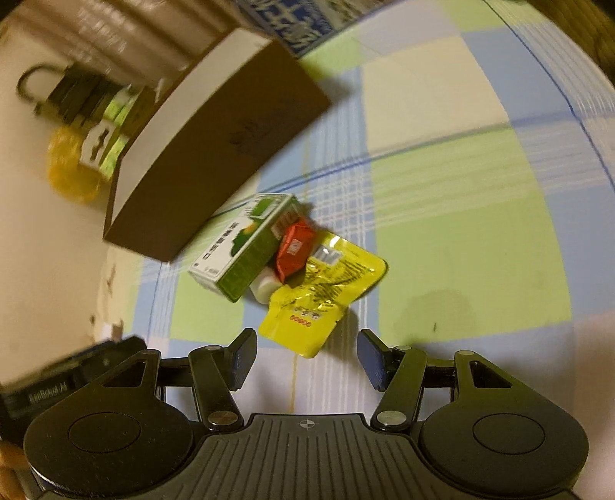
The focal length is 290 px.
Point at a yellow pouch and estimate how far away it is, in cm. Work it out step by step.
Pixel: (321, 296)
Edges: (284, 347), (356, 245)
Size in pixels = √((356 − 284)² + (347 − 245)²) = 125 px
Physical size ≈ 10.2 cm
Depth = focal length × physical size ÷ size in pixels = 290 × 10.2 ÷ 125 = 23.7 cm
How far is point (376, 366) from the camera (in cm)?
9.9
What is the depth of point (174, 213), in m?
0.349
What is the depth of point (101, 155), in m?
1.177
